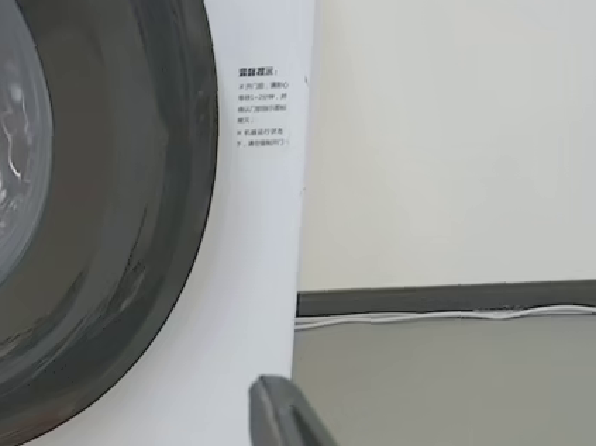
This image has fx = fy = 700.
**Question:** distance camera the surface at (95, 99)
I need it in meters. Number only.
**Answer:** 0.370

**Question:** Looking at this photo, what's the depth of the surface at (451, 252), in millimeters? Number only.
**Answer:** 1061

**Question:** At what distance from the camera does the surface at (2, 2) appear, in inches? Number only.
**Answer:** 14.7

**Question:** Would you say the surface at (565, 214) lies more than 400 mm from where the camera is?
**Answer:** yes

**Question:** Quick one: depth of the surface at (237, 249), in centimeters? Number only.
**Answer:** 45.9

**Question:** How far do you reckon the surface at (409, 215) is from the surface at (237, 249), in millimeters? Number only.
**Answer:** 589

